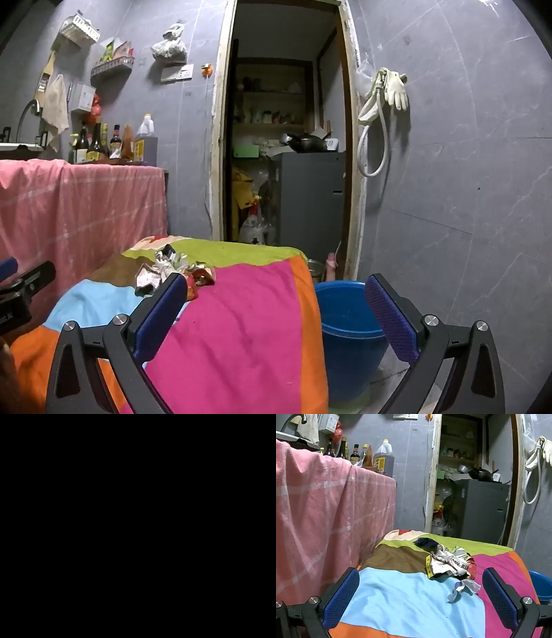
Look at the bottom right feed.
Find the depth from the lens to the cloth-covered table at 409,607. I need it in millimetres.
224 mm from the camera.
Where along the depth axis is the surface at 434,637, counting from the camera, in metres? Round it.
Roughly 0.16 m.
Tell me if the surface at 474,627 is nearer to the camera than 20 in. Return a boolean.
True
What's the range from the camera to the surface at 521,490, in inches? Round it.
I'd estimate 35 in.
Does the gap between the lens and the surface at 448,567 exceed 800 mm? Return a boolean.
False
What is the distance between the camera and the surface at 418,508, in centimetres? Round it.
Looks like 96 cm.
